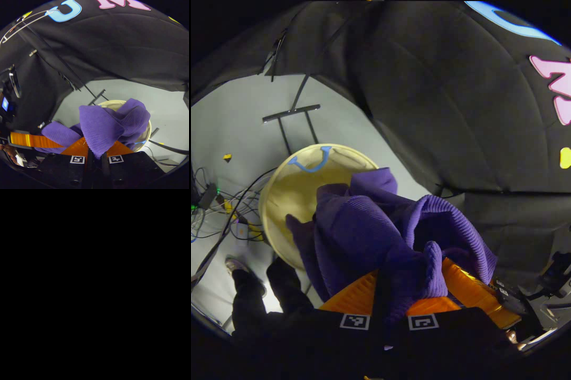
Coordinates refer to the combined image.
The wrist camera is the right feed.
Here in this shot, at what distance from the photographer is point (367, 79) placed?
685 mm

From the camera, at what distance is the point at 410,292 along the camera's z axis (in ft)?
0.27

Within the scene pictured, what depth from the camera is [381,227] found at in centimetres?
13.2

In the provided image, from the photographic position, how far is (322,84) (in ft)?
2.60

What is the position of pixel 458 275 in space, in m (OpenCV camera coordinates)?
(0.054, 0.069, 0.095)

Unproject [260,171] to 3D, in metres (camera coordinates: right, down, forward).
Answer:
(-0.555, -0.098, 0.633)

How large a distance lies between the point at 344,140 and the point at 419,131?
41.2cm

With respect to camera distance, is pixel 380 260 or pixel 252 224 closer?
pixel 380 260

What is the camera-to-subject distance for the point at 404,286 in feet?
0.28

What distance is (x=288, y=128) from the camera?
0.71 metres

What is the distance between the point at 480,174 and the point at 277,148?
41.60 inches

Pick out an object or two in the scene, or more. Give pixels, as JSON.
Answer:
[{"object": "round cream laundry hamper", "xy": [293, 185]}, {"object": "purple knit garment", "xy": [369, 231]}]

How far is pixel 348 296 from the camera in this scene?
0.08 meters

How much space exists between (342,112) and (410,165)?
1.970ft

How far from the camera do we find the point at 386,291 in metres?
0.09

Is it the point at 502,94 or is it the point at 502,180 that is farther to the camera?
the point at 502,180

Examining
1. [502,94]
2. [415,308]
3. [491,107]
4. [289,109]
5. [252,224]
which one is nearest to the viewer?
[415,308]

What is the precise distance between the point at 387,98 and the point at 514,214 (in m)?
1.01
